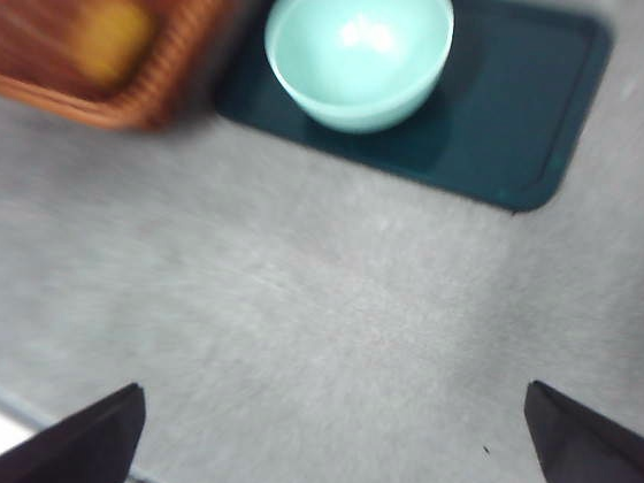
<question>Which way — left or right — should the gripper slide to line up with the pale teal bowl at (360, 62)?</question>
<answer>Right.</answer>
<question>If the dark tray at (495, 132) stays put, which way does the pale teal bowl at (360, 62) go to reach it, right or left?</question>
<answer>Right.</answer>
<question>Advancing 70 centimetres: do the gripper fingertips stop short of the pale teal bowl at (360, 62)?</question>
<answer>No.</answer>
